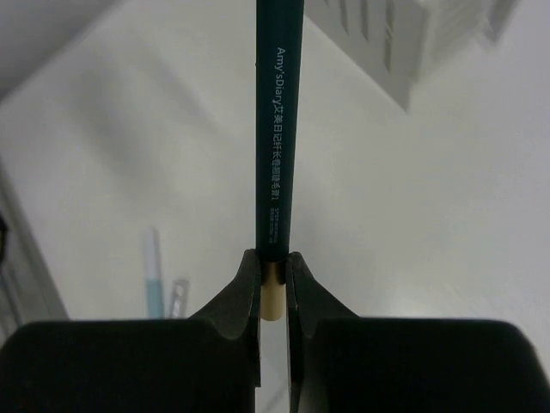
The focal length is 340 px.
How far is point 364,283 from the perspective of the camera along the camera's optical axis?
0.294m

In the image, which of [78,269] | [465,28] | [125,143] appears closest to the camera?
[465,28]

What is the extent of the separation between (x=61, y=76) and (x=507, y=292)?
57.1 centimetres

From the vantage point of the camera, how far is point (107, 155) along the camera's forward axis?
39.9 centimetres

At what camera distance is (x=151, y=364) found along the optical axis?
31 millimetres

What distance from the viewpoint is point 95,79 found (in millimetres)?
437

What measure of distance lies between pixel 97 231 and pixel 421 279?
338 millimetres

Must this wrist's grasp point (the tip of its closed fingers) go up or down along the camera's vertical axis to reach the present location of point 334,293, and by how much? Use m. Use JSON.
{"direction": "down", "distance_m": 0.052}

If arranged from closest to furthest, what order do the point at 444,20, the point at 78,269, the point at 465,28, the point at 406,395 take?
the point at 406,395, the point at 444,20, the point at 465,28, the point at 78,269

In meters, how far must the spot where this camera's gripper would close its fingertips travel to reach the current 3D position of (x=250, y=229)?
0.185

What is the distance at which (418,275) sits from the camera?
0.285 metres

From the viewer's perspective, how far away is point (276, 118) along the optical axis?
0.339 ft

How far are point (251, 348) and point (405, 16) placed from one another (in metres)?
0.246

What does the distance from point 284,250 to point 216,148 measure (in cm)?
25.7

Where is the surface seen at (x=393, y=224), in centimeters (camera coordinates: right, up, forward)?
(10.0, -1.3, 30.1)

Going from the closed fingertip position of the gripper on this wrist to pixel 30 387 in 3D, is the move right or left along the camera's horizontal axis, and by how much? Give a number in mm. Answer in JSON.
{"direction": "left", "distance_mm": 20}

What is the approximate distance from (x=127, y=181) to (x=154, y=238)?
0.080 metres

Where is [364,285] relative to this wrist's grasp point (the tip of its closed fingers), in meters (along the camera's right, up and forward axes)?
(0.075, -0.043, 0.145)

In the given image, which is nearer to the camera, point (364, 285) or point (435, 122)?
point (364, 285)

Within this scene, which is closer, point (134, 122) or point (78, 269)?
point (78, 269)

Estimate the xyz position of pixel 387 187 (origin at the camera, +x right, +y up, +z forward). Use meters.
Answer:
(0.097, 0.022, 0.311)

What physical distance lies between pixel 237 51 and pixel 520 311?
1.244ft

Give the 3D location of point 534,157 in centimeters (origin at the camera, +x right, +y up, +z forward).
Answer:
(21.7, 4.5, 28.7)

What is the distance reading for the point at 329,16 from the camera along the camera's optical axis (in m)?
0.333

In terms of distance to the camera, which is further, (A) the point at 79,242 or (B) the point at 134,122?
(B) the point at 134,122

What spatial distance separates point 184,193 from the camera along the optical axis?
1.183ft

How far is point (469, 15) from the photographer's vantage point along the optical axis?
28.9 cm
